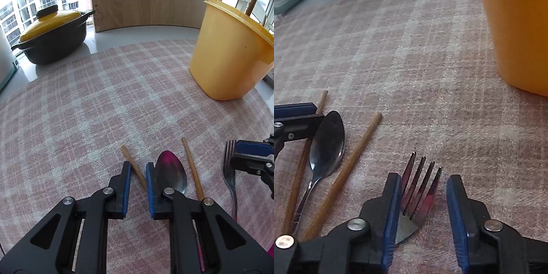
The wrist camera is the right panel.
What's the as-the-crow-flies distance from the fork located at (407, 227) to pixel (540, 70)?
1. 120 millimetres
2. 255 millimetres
1.
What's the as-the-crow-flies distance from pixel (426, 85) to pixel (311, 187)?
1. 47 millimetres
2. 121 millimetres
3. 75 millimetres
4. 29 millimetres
2.
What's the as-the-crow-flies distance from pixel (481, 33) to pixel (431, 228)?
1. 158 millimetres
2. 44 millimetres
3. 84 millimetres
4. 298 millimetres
1.
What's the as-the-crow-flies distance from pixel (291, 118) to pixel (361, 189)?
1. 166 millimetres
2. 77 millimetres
2.
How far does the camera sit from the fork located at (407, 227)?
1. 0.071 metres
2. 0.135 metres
2.
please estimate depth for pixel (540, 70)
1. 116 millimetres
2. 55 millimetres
1.
